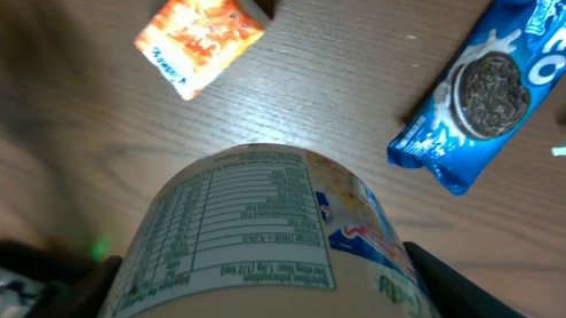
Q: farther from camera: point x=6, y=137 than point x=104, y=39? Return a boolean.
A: true
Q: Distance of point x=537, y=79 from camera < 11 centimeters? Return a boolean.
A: false
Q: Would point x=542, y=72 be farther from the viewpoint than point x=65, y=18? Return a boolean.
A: false
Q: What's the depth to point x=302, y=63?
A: I'd say 24.6 centimeters.
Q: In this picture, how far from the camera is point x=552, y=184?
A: 26.3 centimeters or so.
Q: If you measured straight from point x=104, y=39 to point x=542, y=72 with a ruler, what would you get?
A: Roughly 27.7 centimeters.
